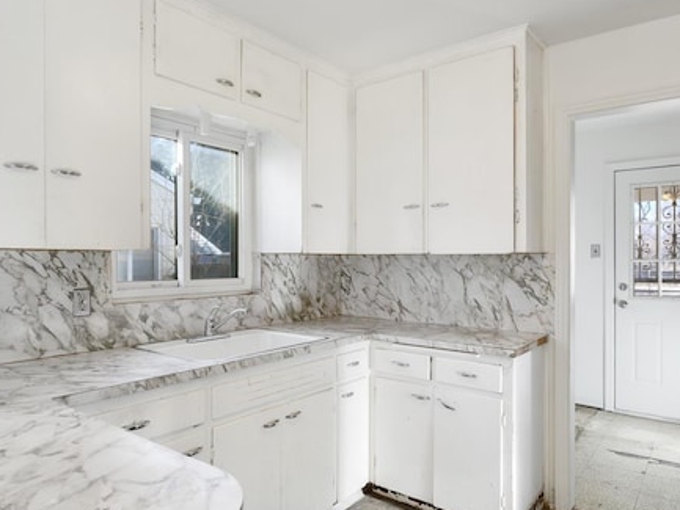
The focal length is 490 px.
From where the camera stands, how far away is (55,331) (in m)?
1.96

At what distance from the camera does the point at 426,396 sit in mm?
2563

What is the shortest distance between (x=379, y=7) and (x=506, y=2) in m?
0.57

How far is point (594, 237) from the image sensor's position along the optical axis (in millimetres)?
4404

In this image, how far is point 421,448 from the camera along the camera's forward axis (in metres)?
2.58

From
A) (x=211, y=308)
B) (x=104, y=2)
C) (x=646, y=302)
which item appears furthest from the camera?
(x=646, y=302)

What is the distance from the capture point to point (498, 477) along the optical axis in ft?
7.76

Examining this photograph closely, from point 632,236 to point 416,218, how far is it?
96.1 inches

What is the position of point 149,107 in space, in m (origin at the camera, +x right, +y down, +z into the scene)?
(-0.78, -0.61, 1.98)

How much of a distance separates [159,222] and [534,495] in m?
2.40

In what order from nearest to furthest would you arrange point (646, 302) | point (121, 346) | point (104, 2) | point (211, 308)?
point (104, 2) → point (121, 346) → point (211, 308) → point (646, 302)

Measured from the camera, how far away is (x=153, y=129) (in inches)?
96.4

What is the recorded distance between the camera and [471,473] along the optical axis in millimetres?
2429

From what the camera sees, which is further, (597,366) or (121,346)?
(597,366)

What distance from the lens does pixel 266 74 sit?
2528mm

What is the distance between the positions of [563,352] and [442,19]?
1.83 m

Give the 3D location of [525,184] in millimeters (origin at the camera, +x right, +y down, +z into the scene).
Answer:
(924, -356, 2536)

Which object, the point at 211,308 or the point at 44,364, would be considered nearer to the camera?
the point at 44,364

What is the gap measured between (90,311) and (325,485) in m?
1.39

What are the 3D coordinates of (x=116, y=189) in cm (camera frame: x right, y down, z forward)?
(-86, -25, 185)

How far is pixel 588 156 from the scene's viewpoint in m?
4.44

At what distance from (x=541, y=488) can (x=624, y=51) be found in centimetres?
233

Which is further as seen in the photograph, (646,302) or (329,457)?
(646,302)
